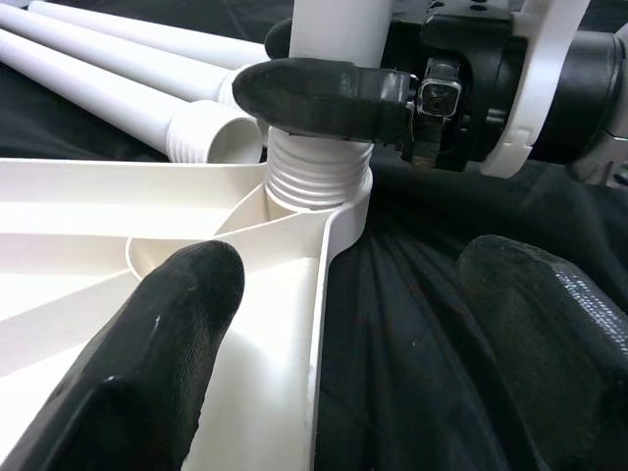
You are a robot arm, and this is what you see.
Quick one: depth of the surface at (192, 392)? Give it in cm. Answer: 6.8 centimetres
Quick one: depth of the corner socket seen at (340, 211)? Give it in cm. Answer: 18.0 centimetres
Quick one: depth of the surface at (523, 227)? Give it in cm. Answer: 20.0 centimetres
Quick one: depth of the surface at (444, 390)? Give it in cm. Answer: 14.4 centimetres
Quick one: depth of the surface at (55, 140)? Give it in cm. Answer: 25.2 centimetres
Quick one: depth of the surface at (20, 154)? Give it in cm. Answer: 23.4 centimetres
